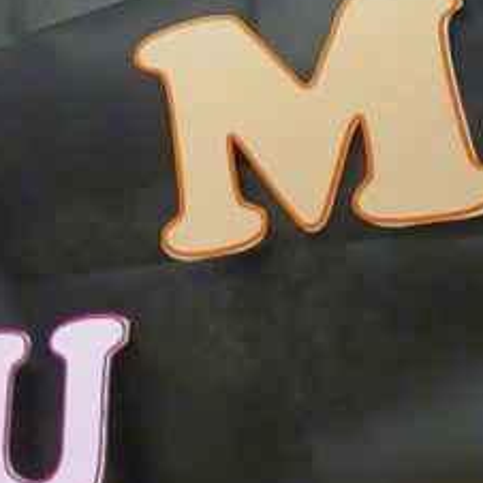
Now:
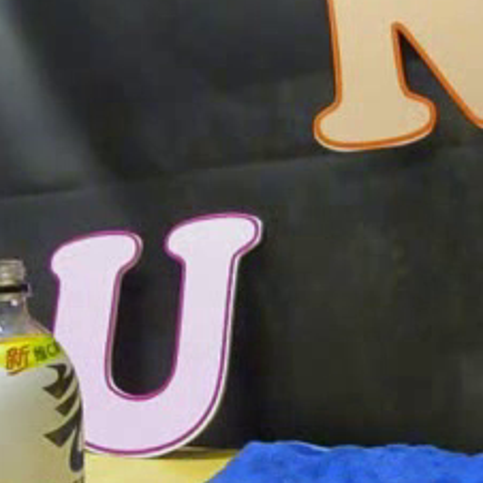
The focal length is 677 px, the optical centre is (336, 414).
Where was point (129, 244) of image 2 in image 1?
[19, 342]
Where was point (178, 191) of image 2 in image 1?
[57, 293]
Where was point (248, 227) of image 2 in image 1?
[118, 327]
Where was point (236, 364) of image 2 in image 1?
[113, 450]
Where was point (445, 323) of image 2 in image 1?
[290, 407]
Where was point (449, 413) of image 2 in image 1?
out of view
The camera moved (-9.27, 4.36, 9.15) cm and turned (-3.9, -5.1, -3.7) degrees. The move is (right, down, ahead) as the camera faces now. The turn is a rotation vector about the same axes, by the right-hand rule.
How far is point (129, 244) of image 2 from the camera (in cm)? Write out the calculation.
Same point in image 1: (19, 342)
Lens distortion: too large to triangulate
Depth ≈ 78.9 cm
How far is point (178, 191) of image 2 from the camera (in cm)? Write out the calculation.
Same point in image 1: (57, 293)
Lens distortion: too large to triangulate
Depth ≈ 74.8 cm
